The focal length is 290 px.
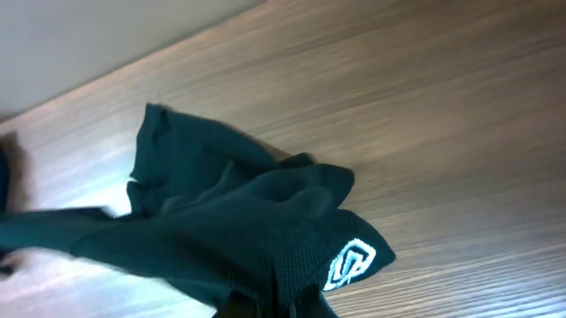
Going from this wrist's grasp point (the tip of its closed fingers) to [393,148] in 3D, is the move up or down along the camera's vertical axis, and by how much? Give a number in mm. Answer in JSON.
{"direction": "up", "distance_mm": 49}

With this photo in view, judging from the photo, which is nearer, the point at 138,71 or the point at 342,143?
the point at 342,143

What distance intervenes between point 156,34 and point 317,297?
22.78 inches

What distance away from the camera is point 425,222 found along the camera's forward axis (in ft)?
1.301

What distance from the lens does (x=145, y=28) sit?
502 millimetres

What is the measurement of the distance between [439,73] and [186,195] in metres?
0.440

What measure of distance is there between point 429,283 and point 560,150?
24.5 centimetres

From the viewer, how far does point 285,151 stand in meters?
0.464

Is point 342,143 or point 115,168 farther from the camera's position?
point 115,168

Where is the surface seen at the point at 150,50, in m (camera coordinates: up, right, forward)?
(0.211, -0.254, 0.559)

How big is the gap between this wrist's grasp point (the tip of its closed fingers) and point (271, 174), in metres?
0.346

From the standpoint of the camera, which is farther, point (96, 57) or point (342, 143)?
point (96, 57)

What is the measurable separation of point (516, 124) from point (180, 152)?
50.9 centimetres

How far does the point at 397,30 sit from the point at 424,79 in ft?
0.303

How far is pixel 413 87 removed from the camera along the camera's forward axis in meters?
0.433

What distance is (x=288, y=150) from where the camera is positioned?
46.3cm

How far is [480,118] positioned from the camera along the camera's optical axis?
402 mm

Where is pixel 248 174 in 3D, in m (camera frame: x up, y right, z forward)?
(-0.026, -0.050, 0.457)

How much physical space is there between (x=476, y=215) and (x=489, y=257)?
5.5cm

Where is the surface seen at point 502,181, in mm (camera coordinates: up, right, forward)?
(-32, 300, 382)

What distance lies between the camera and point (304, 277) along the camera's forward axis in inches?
2.82

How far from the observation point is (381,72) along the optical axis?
1.471 feet

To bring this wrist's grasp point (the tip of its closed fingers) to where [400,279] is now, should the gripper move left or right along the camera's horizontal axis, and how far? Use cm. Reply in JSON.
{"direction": "right", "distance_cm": 16.5}

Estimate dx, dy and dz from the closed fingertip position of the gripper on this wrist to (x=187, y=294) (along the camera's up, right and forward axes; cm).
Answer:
(-18.2, -14.6, 35.7)

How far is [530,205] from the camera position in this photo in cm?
37.0
